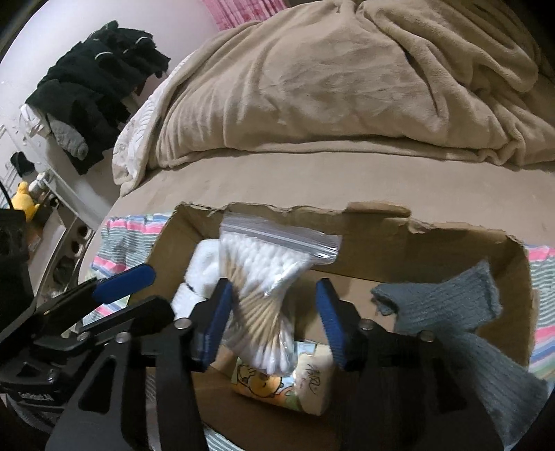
1. i need the depth for the point at (229,175)
Round it. Don't use digits.
Thirty-four centimetres.
2. How do the point at (265,92) and the point at (273,278) compare, which is closer to the camera?
The point at (273,278).
3. Find the distance between the point at (295,103) and the camera. Round it. Don't use digits.
Twenty-five centimetres.
4. Which is at less depth: the point at (251,103) or the point at (243,159)?
The point at (251,103).
5. What's the depth to the point at (160,62)? Round it. Don't use digits.
One hundred nine centimetres.
6. What is the Euclidean distance between the point at (243,159) and the point at (251,103)? Round it. Don't use digits.
Ten centimetres.
